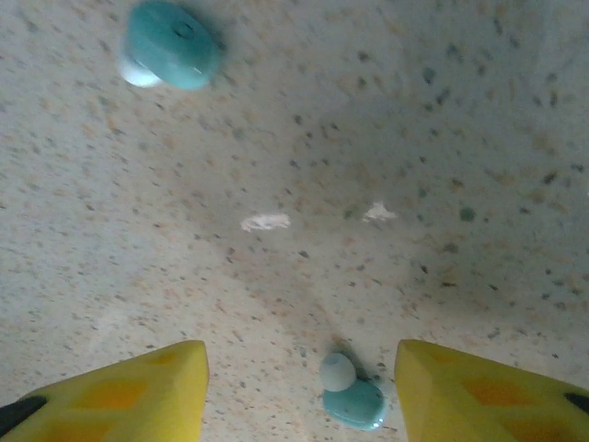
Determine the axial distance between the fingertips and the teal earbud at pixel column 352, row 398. Approximately 1.4 centimetres
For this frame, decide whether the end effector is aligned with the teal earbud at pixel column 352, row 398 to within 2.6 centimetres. Nope
